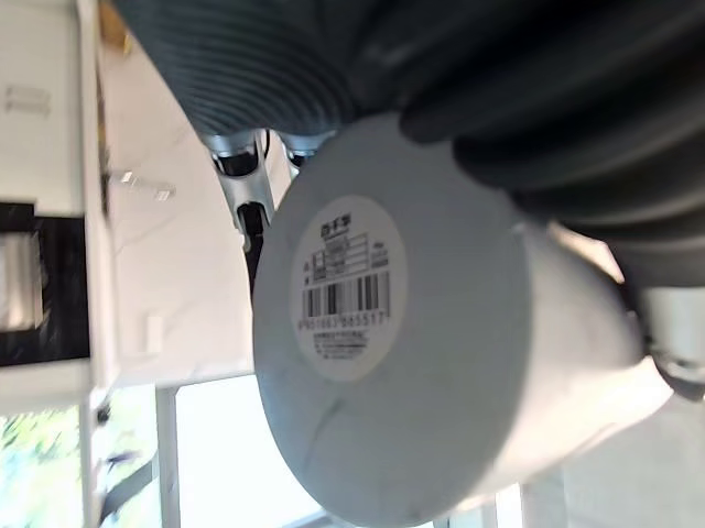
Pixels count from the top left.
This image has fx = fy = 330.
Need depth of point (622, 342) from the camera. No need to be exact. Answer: 0.06 metres
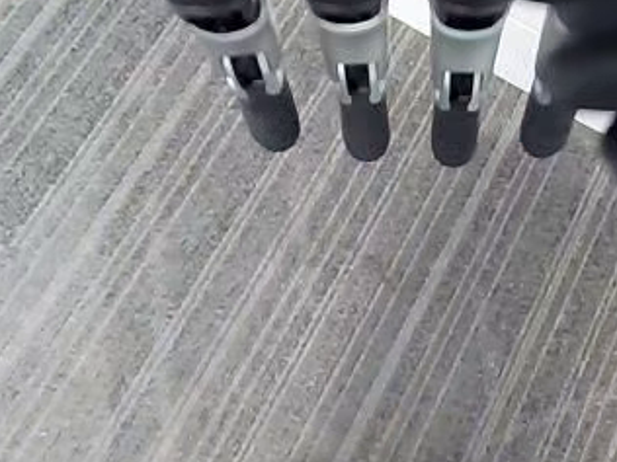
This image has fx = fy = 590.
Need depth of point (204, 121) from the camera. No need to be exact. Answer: 0.65 metres
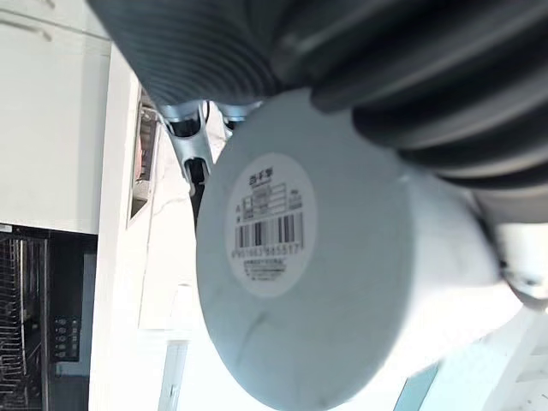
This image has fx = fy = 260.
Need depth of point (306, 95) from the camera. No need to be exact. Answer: 0.08 metres
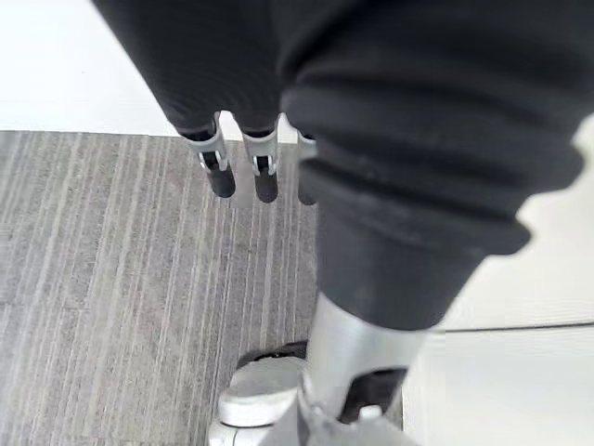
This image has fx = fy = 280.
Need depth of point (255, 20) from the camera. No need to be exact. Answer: 0.06 metres
